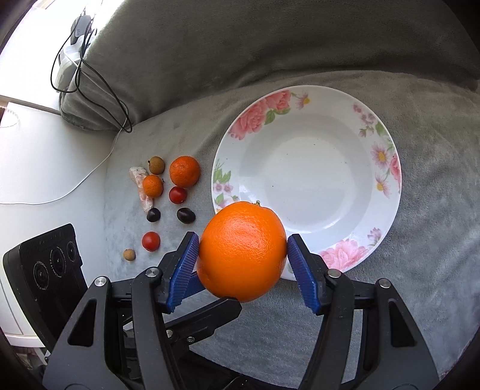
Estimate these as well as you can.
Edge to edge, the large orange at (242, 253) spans 5.5 cm.
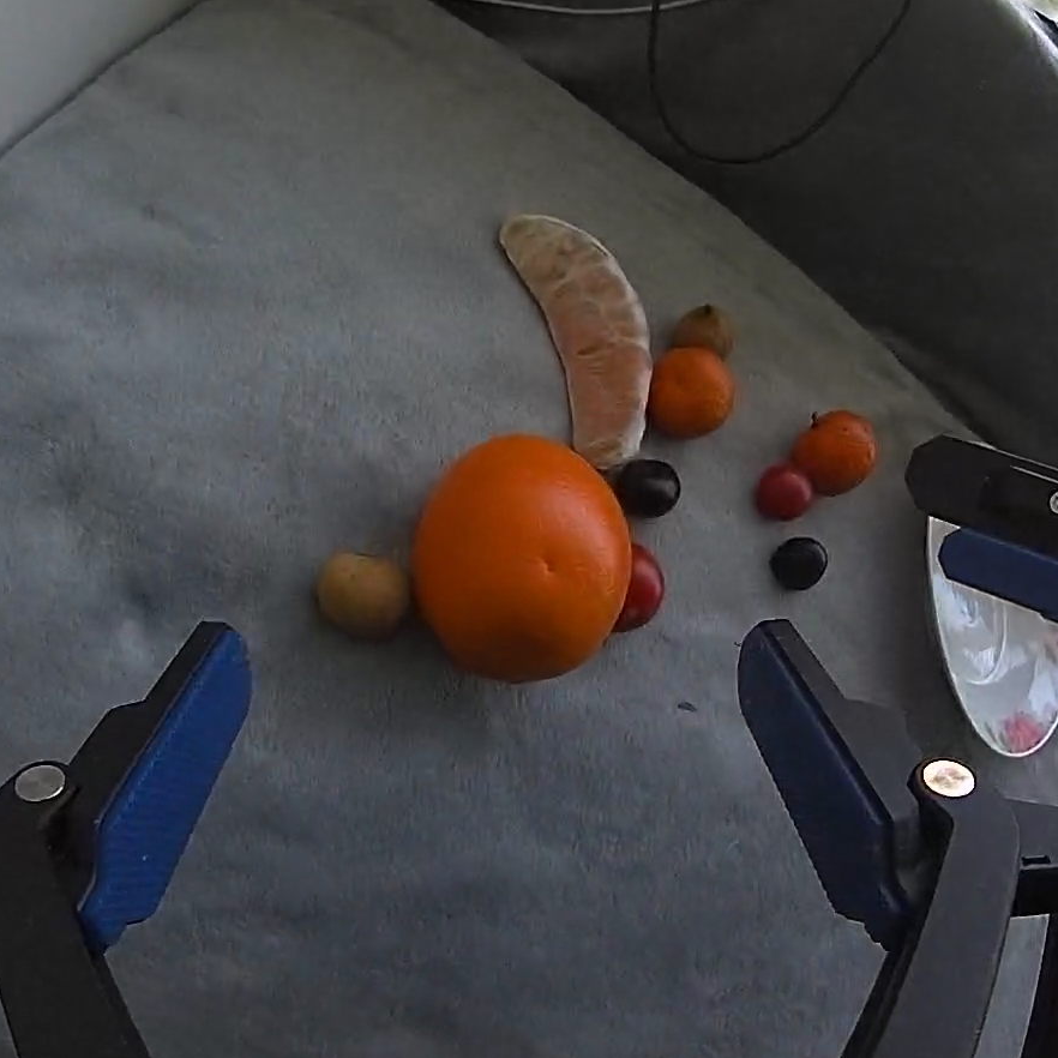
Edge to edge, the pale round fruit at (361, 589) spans 2.8 cm.
